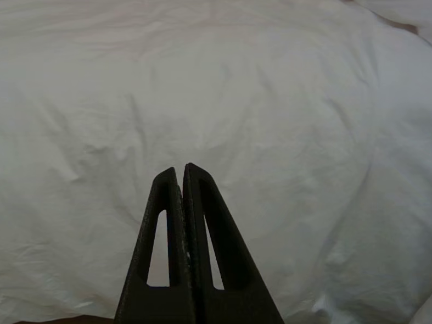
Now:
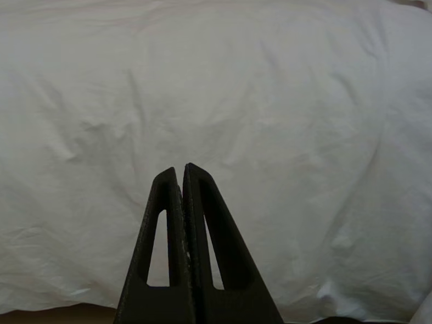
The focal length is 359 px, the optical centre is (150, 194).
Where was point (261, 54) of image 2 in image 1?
[257, 79]
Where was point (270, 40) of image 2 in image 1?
[267, 66]
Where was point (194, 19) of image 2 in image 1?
[194, 43]
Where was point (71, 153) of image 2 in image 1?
[75, 174]
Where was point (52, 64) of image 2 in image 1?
[58, 89]
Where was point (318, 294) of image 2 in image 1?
[312, 308]
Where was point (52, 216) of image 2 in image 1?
[57, 234]
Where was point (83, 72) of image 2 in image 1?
[87, 97]
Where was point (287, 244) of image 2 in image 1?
[282, 261]
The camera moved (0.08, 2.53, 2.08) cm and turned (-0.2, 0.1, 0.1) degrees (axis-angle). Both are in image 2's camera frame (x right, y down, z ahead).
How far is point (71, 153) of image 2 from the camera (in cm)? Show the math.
Match in image 1: (75, 174)
Lens distortion: small
Corrected for the turn = (75, 174) rotated by (0.2, -0.1, -0.1) degrees = (74, 173)
Shift in y = 173 - 153 = 20 px
Pixels from centre = 173 - 194 = -21 px
Depth = (focal length × move down - pixels from centre × move ahead) / shift = (359 × 2.53 - (-21) × 2.08) / 20 = (908.27 - (-43.68)) / 20 = 951.95 / 20 = 47.6 cm
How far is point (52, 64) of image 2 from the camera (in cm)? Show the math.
Match in image 1: (58, 89)
Lens distortion: small
Corrected for the turn = (58, 89) rotated by (0.2, -0.1, -0.1) degrees = (57, 88)
Shift in y = 88 - 64 = 24 px
Pixels from centre = 88 - 194 = -106 px
Depth = (focal length × move down - pixels from centre × move ahead) / shift = (359 × 2.53 - (-106) × 2.08) / 24 = (908.27 - (-220.48)) / 24 = 1128.75 / 24 = 47.0 cm
